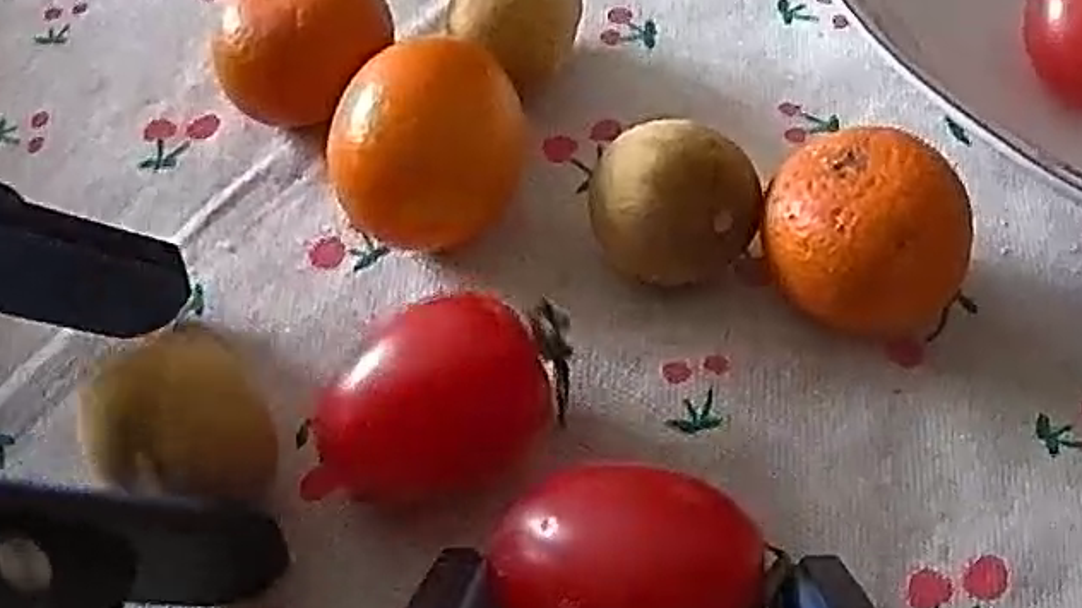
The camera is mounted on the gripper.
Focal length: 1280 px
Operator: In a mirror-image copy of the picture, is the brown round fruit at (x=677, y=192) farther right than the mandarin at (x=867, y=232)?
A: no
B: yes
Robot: B
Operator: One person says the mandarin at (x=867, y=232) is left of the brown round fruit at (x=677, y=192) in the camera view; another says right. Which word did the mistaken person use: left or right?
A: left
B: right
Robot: A
